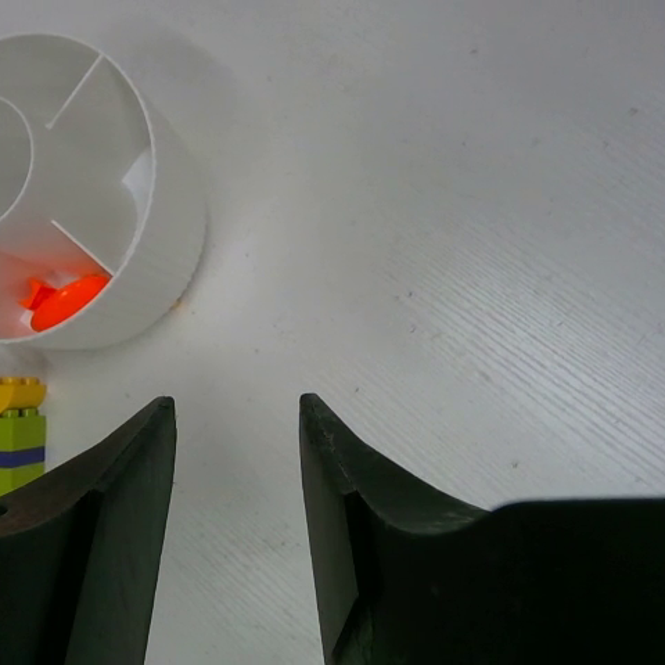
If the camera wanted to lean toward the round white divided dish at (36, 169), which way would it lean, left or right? left
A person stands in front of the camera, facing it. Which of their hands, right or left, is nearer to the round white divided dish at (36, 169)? right
